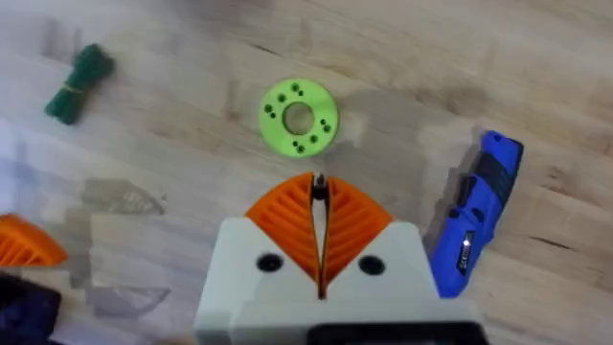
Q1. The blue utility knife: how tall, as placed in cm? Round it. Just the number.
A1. 4

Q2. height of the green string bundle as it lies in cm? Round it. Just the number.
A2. 2

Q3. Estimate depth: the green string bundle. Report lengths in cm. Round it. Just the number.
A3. 40

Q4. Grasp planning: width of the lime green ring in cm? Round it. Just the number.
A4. 9

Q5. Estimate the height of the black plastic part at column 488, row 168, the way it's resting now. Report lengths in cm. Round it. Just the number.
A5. 4

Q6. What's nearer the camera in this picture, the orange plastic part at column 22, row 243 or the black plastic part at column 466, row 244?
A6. orange plastic part

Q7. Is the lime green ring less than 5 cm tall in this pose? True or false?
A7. true

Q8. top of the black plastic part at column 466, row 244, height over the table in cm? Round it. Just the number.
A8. 4

